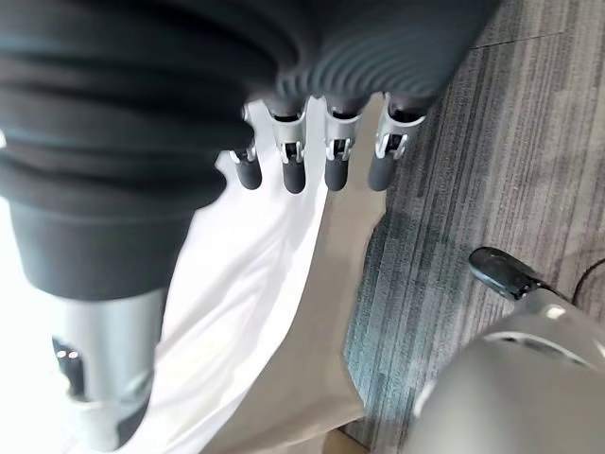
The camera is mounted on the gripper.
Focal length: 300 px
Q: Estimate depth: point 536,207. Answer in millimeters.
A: 546 mm
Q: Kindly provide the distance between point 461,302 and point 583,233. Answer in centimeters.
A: 23.0 cm
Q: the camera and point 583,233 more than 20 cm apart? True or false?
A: true
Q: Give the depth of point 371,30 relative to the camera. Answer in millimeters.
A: 60 mm
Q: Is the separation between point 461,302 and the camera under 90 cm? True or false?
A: true
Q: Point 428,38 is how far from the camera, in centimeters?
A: 6.4 cm
